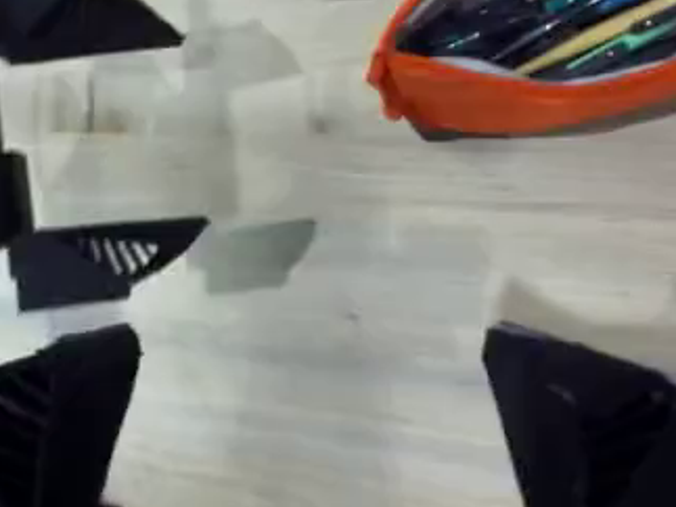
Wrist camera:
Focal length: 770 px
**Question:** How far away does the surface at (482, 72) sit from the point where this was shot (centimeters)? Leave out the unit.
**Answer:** 38.2

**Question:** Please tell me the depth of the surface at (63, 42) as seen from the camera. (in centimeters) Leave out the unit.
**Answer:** 40.3

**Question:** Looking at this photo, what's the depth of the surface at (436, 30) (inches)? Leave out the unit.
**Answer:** 17.5

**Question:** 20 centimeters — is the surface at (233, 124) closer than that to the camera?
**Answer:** No

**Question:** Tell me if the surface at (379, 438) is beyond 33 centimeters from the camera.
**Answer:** Yes

